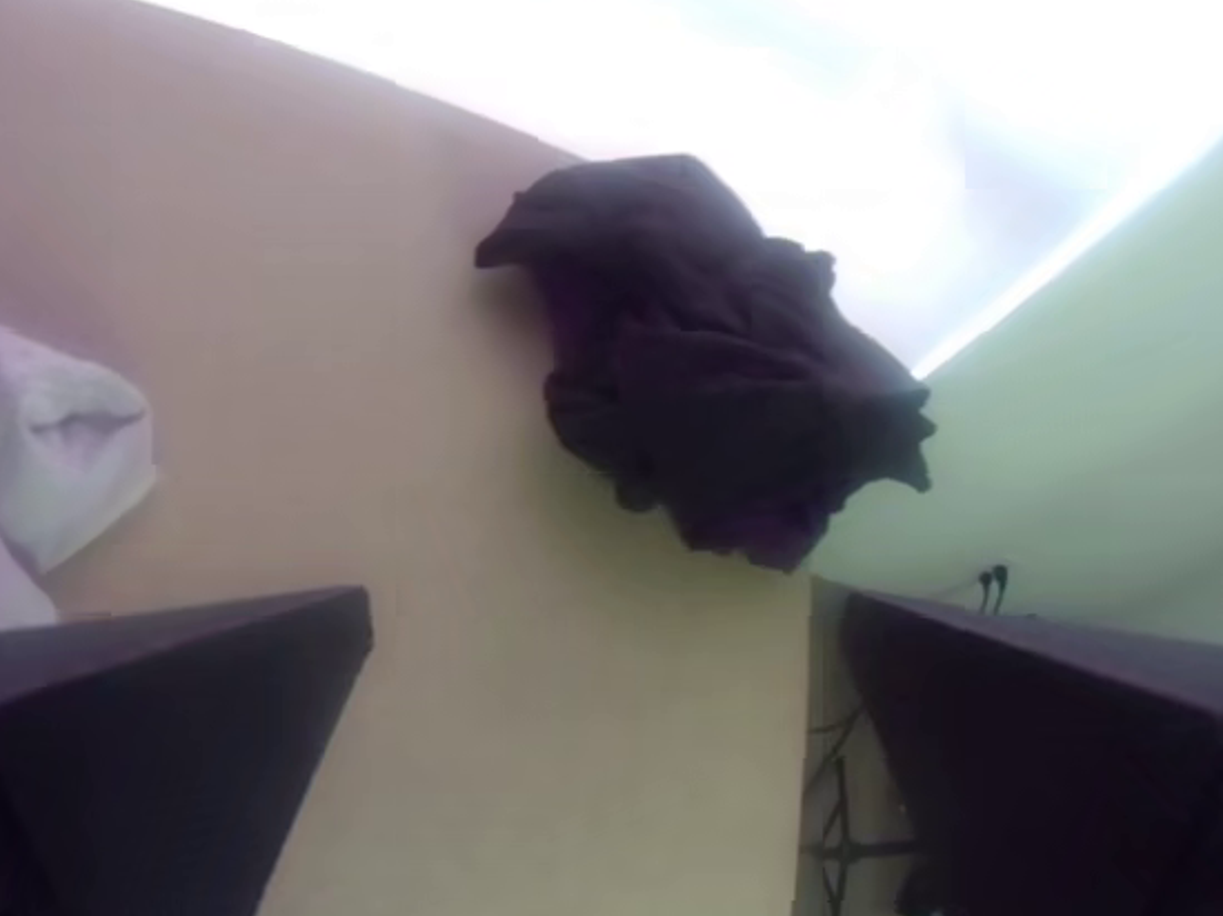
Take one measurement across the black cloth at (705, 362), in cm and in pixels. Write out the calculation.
Physical span ≈ 27.1 cm
Opposite edges: (568, 170), (824, 528)
Apparent span = √((824 - 568)² + (528 - 170)²) = 440 px
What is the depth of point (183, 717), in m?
0.061
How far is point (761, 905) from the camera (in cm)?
35.1
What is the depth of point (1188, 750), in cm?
4.1
